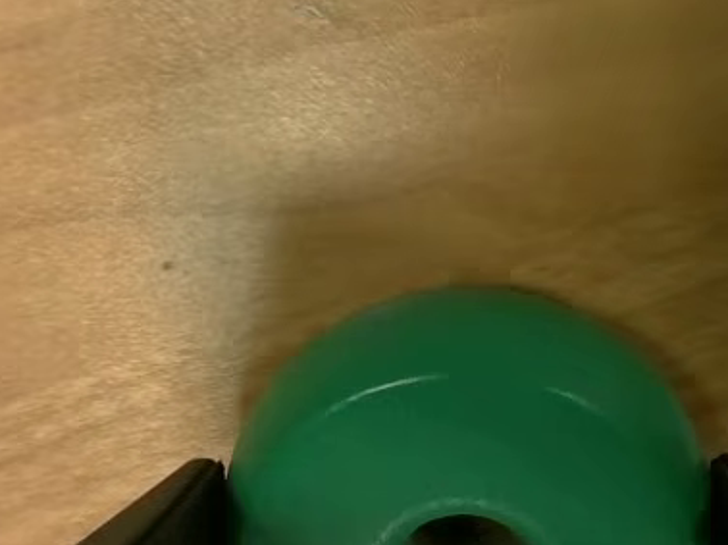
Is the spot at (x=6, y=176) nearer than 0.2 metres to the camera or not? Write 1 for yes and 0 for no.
1
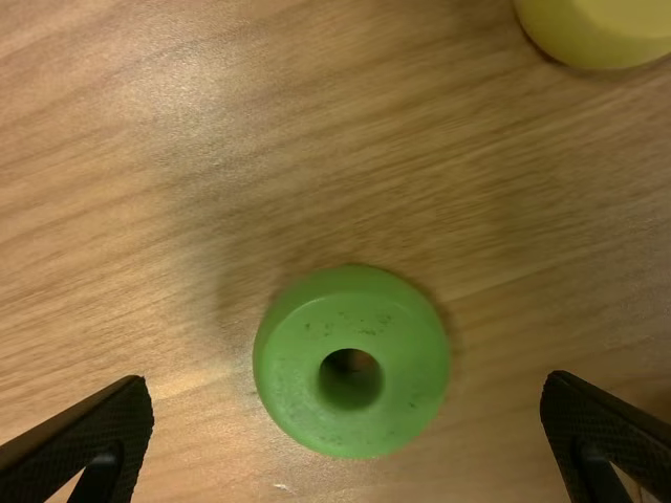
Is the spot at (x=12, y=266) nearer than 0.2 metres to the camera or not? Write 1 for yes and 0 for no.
1
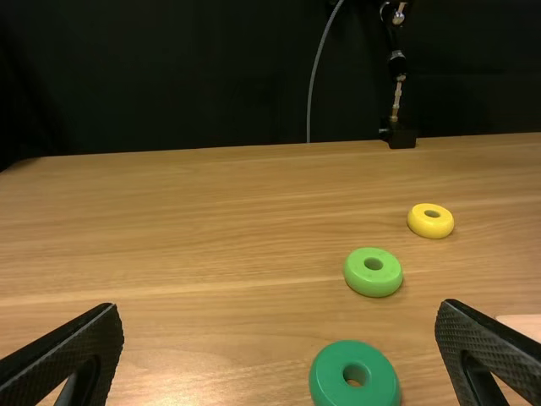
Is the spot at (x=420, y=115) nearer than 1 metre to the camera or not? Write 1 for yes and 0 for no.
1
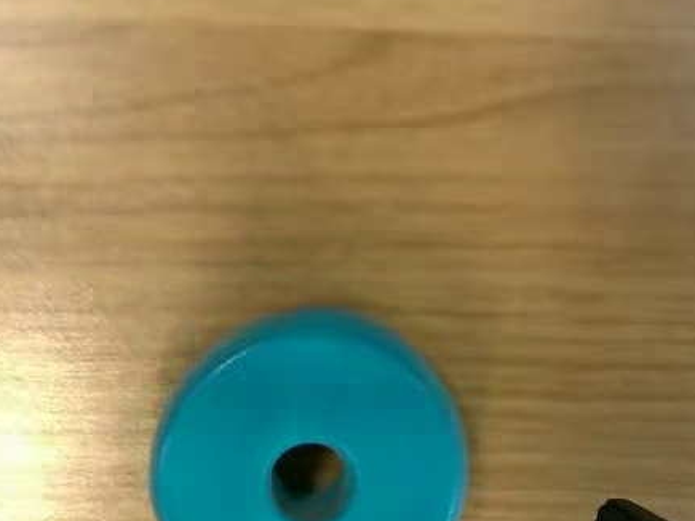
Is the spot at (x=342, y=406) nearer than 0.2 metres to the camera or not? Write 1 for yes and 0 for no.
1
